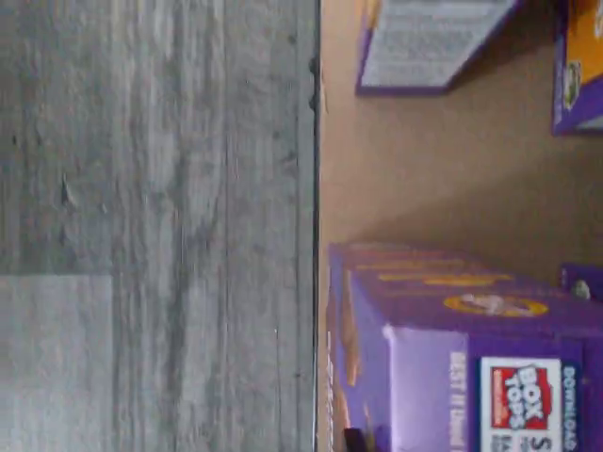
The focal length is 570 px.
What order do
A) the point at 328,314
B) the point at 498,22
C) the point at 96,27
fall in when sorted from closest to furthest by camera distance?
the point at 498,22
the point at 328,314
the point at 96,27

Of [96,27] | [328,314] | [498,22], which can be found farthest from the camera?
[96,27]

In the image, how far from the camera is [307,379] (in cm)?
37.9

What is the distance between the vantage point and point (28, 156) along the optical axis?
380mm

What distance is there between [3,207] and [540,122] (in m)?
0.34

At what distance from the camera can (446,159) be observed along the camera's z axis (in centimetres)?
30.5

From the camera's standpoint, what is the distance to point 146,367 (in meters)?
0.38

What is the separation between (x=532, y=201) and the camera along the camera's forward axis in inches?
11.97

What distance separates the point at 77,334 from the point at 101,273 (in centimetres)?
4.4

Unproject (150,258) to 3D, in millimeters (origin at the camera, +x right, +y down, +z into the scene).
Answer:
(-106, 15, 380)

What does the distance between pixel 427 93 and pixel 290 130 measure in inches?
4.23

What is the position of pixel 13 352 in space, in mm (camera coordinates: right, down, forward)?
(-198, 78, 383)

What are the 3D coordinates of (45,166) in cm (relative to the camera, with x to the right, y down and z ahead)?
(-17.5, -4.7, 38.0)

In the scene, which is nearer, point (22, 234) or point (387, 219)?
point (387, 219)

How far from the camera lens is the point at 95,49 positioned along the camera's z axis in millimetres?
377

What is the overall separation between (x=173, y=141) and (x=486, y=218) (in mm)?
206

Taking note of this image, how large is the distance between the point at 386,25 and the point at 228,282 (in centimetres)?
22.3

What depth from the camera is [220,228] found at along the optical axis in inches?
14.91

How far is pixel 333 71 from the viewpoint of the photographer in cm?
30.7

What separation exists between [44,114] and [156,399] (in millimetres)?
203

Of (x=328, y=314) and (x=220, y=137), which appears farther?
(x=220, y=137)

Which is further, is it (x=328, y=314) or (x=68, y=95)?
(x=68, y=95)

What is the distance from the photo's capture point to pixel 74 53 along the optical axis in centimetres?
37.8
